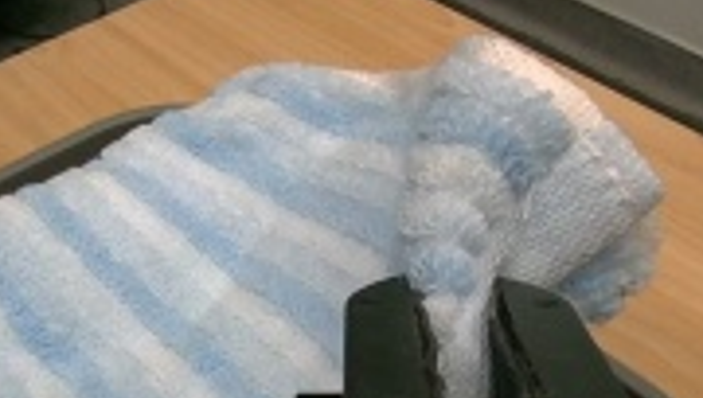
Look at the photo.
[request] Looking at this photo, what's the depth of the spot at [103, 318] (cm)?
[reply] I'd estimate 16.5 cm.
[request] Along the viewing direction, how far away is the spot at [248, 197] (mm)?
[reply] I'd say 181 mm.
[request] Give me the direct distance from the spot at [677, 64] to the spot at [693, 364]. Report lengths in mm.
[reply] It's about 1220 mm.
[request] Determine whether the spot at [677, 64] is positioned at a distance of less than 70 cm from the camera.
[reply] no
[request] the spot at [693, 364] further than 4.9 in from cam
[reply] yes
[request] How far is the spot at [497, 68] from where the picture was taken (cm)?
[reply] It's roughly 13.8 cm from the lens.
